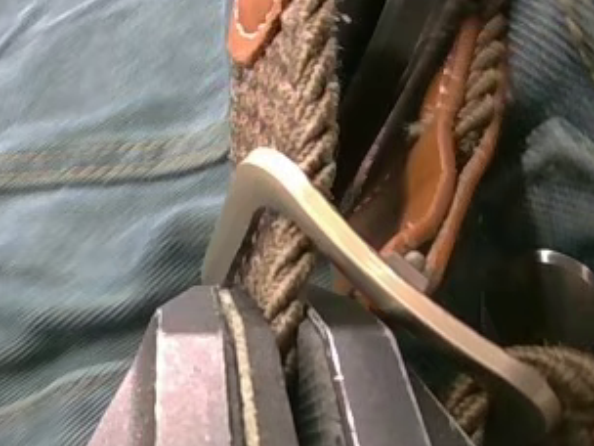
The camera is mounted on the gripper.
Q: What is the Euclidean distance between point x=407, y=341 and the buckle at x=362, y=259 in centimetres? A rough figure will do. Tell me briefly.
A: Around 1 cm, point to point.
Q: What is the Euclidean distance between point x=571, y=204 and point x=290, y=163 in centimetres? A rough figure will do. Tell me briefly.
A: Around 5 cm, point to point.
Q: What is the Euclidean distance between point x=509, y=165 and point x=169, y=206 in centimetres? A rough figure will do. Tell me briefly.
A: Around 9 cm, point to point.
